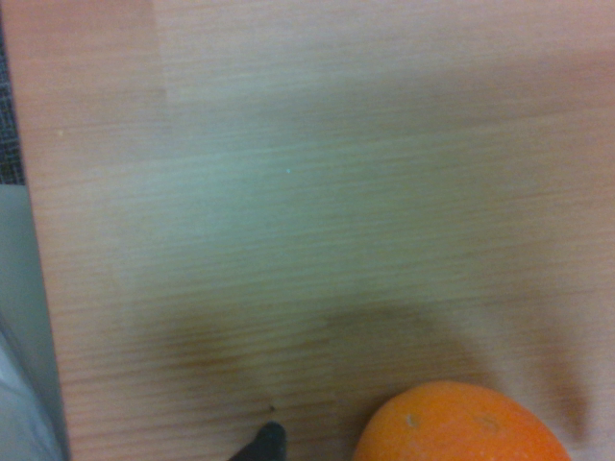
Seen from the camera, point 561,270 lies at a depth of 14.4 cm.
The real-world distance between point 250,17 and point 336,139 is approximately 3.6 cm.
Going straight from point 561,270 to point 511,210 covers 1.9 cm.
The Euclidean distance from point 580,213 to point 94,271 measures 11.8 cm.
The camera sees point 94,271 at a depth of 14.0 cm.
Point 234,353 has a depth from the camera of 14.2 cm.
